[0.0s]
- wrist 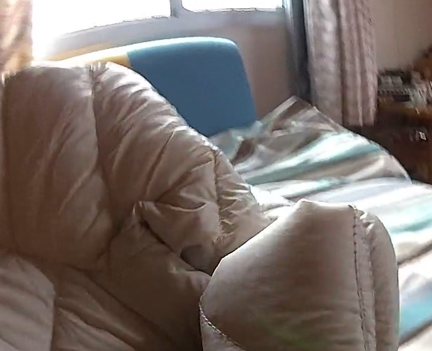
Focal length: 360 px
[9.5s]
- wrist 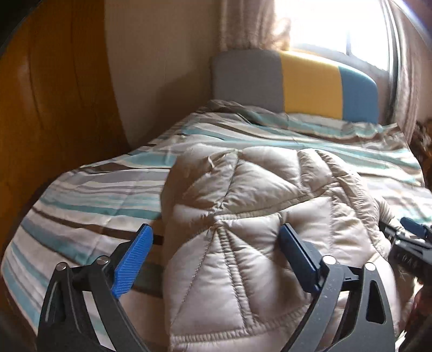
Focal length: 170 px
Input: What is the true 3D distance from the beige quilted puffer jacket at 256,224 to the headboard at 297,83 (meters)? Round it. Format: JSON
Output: {"result_m": 0.9}
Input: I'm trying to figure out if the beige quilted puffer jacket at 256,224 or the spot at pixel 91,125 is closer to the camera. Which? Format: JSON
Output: {"result": "beige quilted puffer jacket at 256,224"}
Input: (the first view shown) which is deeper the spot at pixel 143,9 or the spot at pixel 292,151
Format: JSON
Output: {"result": "spot at pixel 143,9"}
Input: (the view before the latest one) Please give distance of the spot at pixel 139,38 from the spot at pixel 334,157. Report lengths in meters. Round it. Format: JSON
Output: {"result_m": 0.9}
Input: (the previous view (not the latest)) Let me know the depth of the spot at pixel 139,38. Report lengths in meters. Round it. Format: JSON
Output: {"result_m": 1.3}
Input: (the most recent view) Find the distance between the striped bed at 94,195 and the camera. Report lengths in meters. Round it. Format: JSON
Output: {"result_m": 0.3}
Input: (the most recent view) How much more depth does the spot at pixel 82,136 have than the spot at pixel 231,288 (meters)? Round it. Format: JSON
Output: {"result_m": 0.8}
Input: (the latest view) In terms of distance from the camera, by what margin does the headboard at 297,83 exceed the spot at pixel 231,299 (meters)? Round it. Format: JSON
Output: {"result_m": 0.6}
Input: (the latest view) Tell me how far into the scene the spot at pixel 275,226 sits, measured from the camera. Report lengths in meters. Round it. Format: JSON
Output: {"result_m": 0.1}
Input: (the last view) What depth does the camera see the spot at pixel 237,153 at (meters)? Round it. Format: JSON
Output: {"result_m": 0.2}
